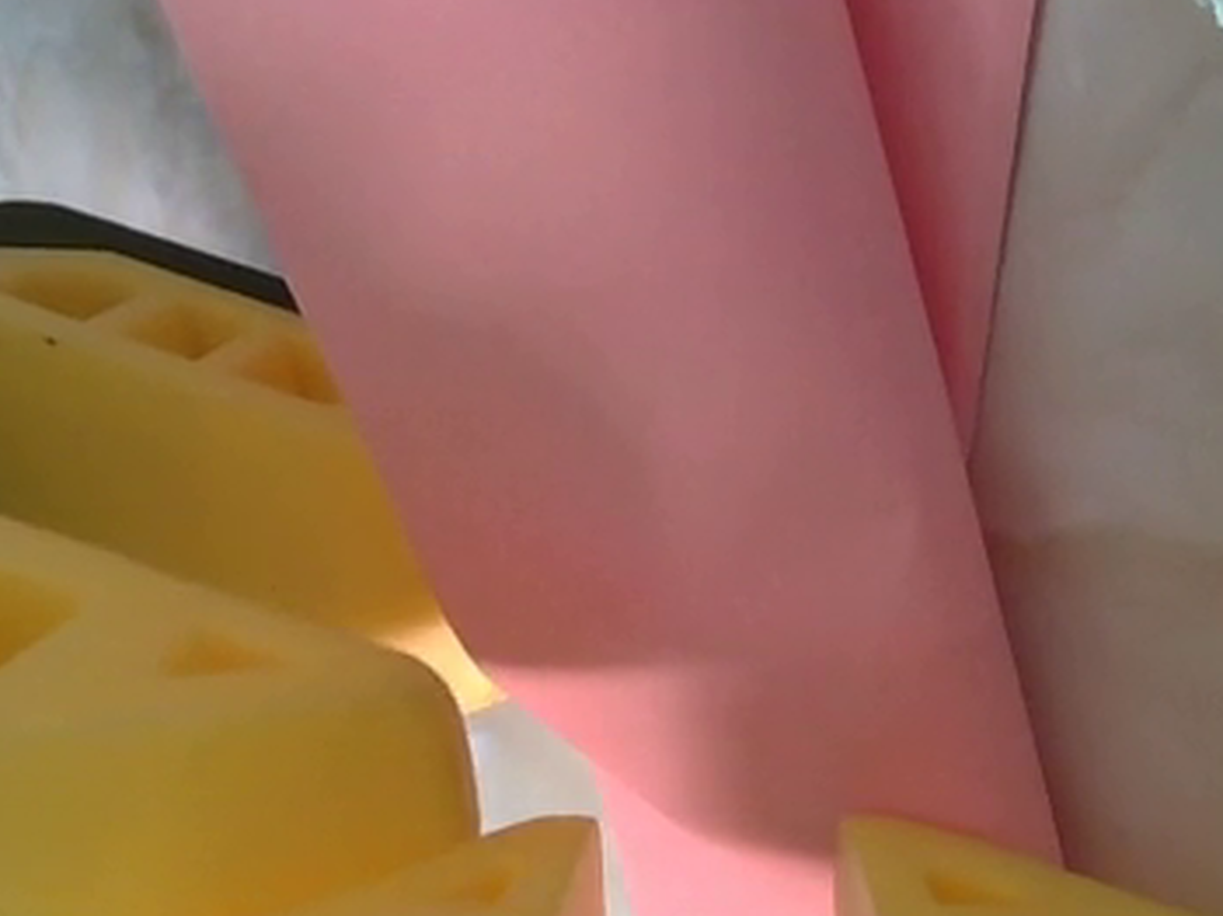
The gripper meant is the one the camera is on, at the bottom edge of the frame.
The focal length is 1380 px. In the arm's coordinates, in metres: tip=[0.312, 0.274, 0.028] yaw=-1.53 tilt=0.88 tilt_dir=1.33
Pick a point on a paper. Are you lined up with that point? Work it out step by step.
Paper: at (573, 144)
Spot straight below the gripper: (795, 843)
Error right in the image: about -0.007 m
Error up in the image: about 0.049 m
Image right, in the arm's axes = (cos(yaw), sin(yaw)) = (cos(-1.53), sin(-1.53)) = (0.041, -0.999)
Image up, in the arm's axes = (-sin(yaw), cos(yaw)) = (0.999, 0.041)
Move = error right * image right + error up * image up = -0.007 * (0.041, -0.999) + 0.049 * (0.999, 0.041) = (0.049, 0.009) m
Goal = tip + move = (0.312, 0.274) + (0.049, 0.009) = (0.361, 0.283) m
Length of the move = sqrt(0.049^2 + 0.009^2) = 0.050 m
Lined up (within 0.02 m)? 0.050 >= 0.02, so no
